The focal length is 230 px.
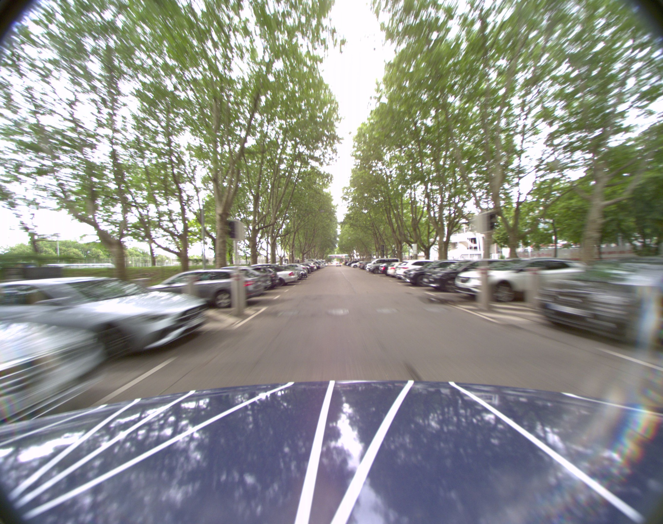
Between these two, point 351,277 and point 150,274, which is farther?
point 150,274

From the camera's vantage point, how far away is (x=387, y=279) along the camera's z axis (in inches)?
653

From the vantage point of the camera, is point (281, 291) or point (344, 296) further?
point (281, 291)

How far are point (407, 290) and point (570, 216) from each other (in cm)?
5253

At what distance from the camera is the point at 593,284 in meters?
4.23

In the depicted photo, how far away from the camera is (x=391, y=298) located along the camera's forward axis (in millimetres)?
8563

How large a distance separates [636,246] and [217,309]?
47.0 metres

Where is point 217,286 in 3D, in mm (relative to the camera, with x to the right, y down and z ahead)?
(-4192, 810, 8429)

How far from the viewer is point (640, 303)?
3726 millimetres

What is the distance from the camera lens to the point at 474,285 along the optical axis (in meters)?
8.45

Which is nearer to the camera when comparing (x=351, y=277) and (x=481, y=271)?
(x=481, y=271)

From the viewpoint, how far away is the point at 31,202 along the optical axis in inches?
792

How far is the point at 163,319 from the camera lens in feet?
13.9

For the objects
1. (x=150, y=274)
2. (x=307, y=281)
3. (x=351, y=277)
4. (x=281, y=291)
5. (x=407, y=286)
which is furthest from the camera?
(x=150, y=274)

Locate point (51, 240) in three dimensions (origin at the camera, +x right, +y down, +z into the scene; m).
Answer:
(-27.40, -2.38, 22.71)

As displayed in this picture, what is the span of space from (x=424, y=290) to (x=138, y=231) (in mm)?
43189

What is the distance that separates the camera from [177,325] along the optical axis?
4486mm

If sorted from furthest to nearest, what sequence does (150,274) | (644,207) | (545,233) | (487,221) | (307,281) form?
(545,233)
(644,207)
(150,274)
(307,281)
(487,221)

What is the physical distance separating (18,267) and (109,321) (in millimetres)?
14243

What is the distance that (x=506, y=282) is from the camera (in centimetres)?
818

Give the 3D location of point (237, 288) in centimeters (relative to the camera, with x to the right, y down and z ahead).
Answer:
(-285, 73, 698)

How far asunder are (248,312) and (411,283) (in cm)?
932

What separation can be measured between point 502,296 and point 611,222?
38834 millimetres
